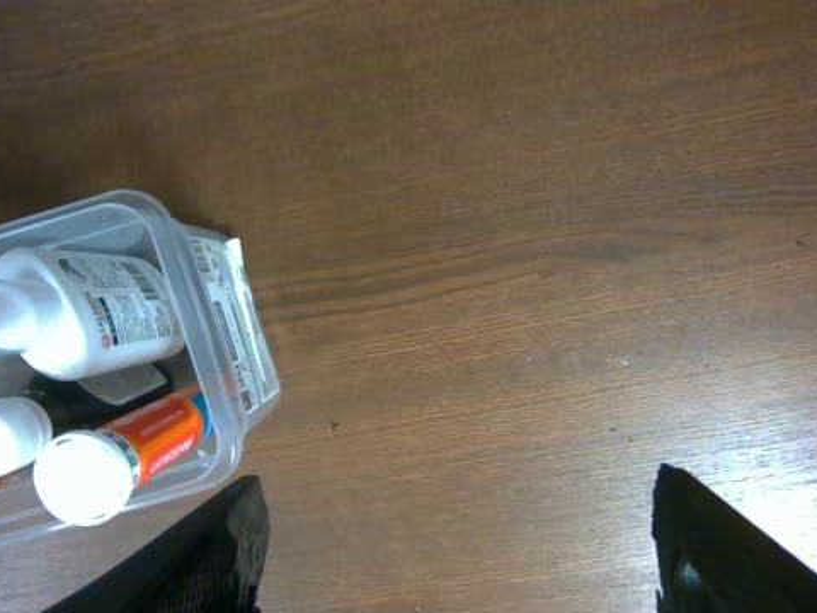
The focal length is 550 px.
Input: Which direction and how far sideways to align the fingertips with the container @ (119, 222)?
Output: Left by 13.8 cm
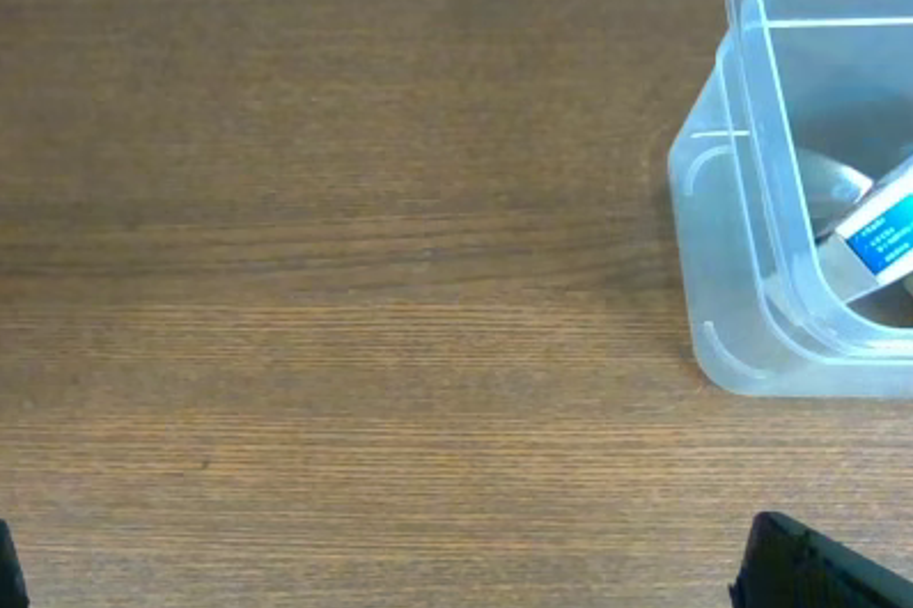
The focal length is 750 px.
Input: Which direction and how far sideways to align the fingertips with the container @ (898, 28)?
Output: Right by 17.7 cm
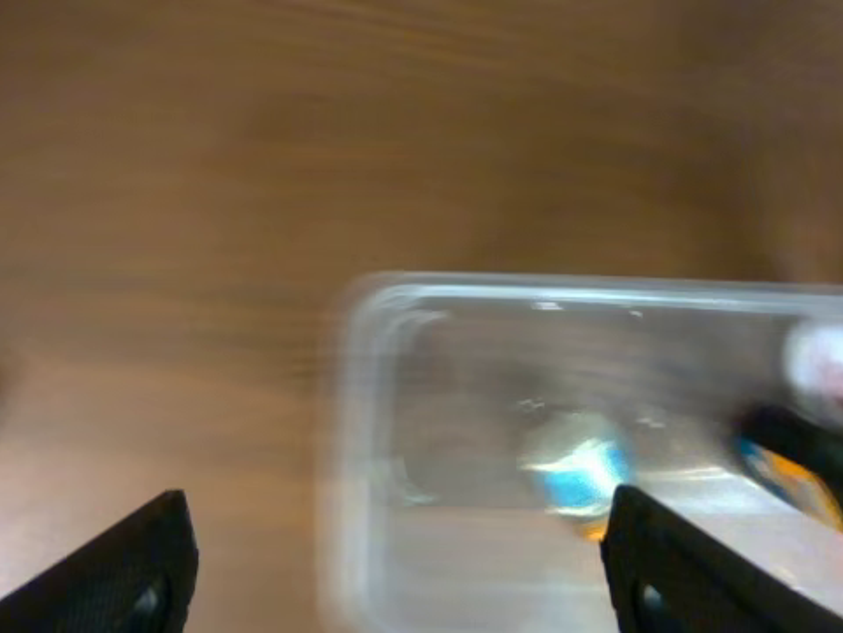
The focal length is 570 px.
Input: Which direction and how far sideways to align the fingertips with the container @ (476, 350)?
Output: Right by 3.7 cm
